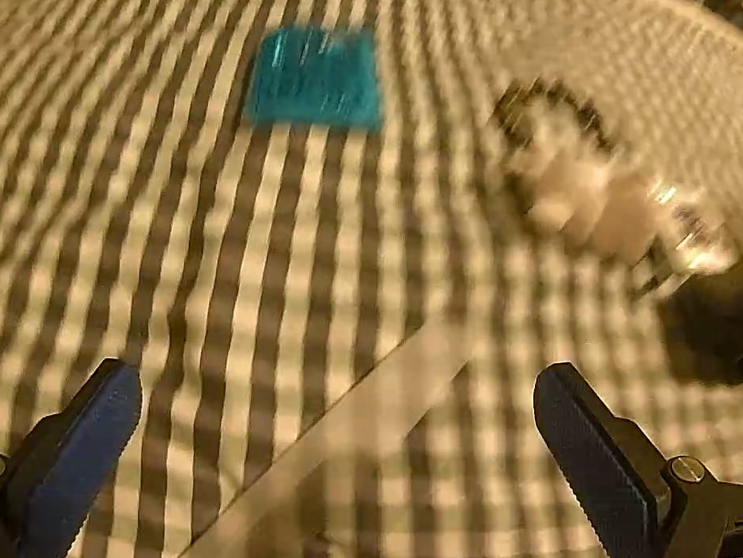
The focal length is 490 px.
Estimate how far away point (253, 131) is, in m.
0.241
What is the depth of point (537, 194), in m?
0.214
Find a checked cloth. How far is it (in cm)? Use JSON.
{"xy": [37, 191], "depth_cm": 20.7}
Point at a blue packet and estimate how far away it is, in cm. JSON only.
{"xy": [313, 77], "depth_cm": 25.7}
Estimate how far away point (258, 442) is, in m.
0.155
